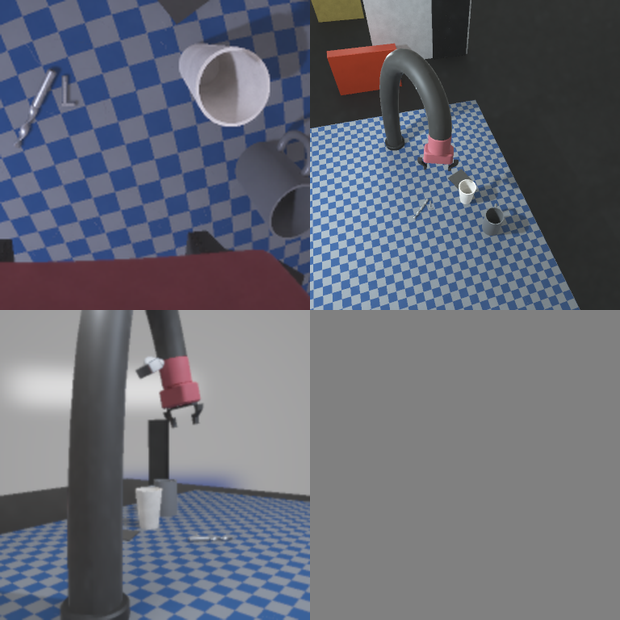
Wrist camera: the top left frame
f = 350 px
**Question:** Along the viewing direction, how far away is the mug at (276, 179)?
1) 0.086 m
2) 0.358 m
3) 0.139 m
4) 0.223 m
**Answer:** 2) 0.358 m

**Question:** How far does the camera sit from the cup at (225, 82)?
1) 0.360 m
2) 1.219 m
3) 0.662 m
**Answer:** 1) 0.360 m

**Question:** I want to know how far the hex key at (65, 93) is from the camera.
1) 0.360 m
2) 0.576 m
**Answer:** 1) 0.360 m

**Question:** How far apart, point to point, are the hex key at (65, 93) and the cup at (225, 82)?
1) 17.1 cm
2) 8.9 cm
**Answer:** 1) 17.1 cm

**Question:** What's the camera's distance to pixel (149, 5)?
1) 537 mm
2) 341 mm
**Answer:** 2) 341 mm

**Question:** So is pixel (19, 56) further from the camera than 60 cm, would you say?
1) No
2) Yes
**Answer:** 1) No

